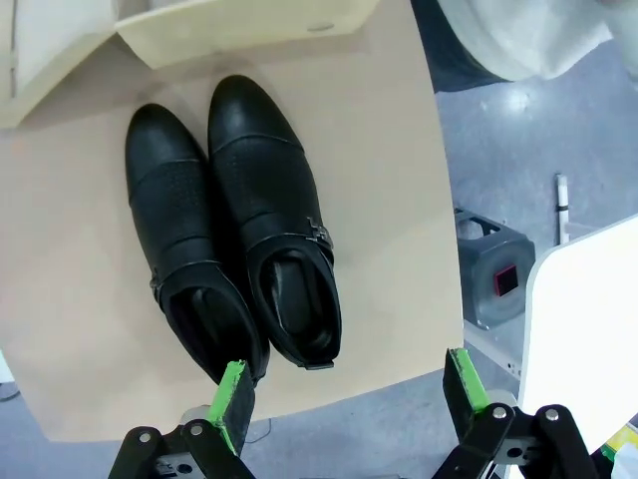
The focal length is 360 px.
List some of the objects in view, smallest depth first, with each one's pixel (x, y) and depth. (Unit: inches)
black leather shoe: [167, 176]; 11.3 in
black leather shoe: [258, 163]; 11.5 in
white table: [85, 339]; 13.6 in
white table: [581, 331]; 18.1 in
gray plastic stool: [495, 266]; 37.8 in
white marker: [561, 182]; 54.0 in

